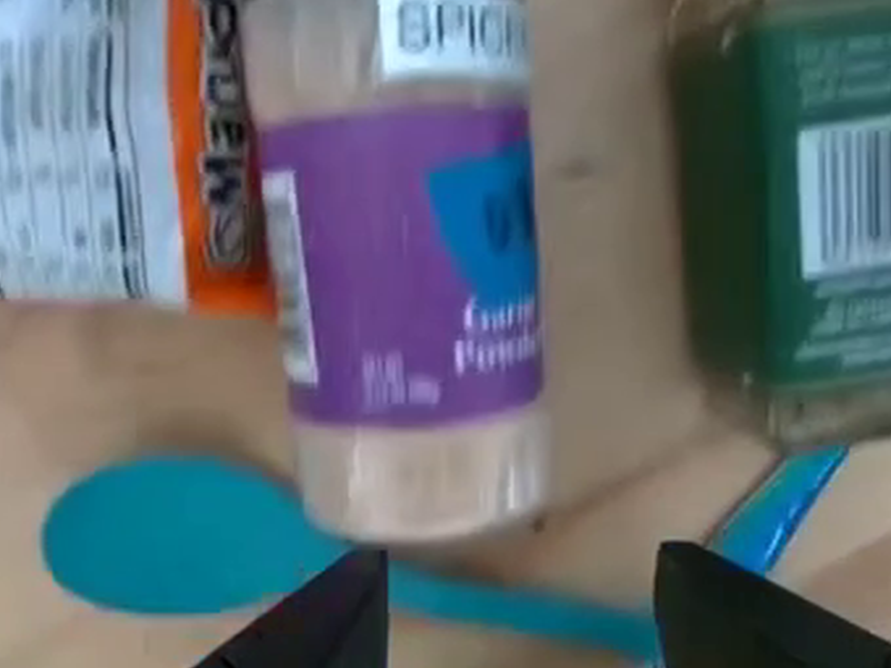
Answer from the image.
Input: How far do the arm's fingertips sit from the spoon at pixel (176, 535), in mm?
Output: 98 mm in a straight line.
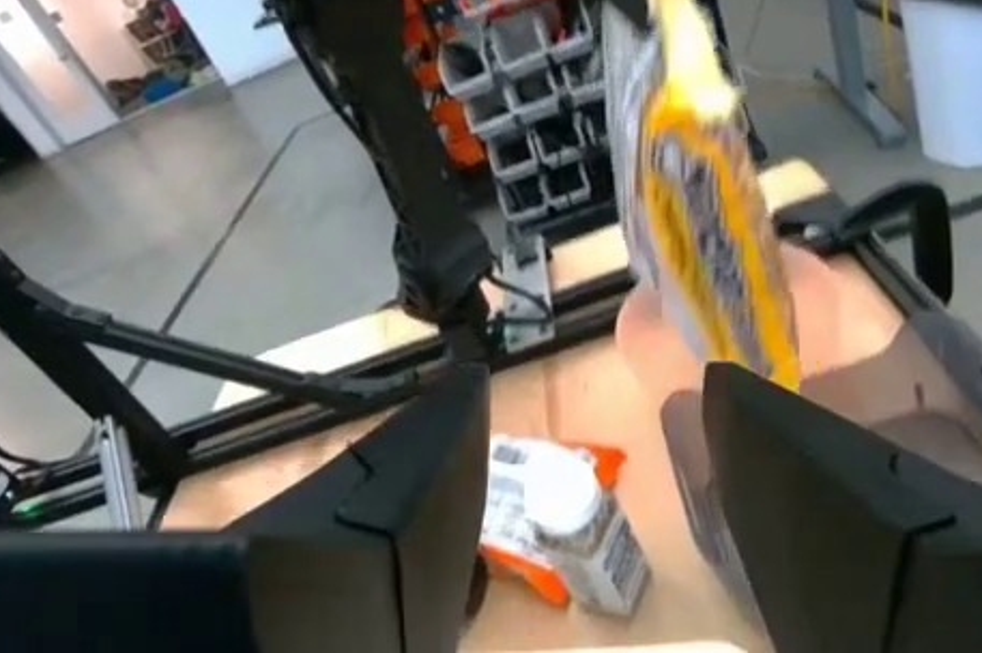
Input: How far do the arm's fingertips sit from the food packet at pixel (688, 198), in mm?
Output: 88 mm in a straight line.
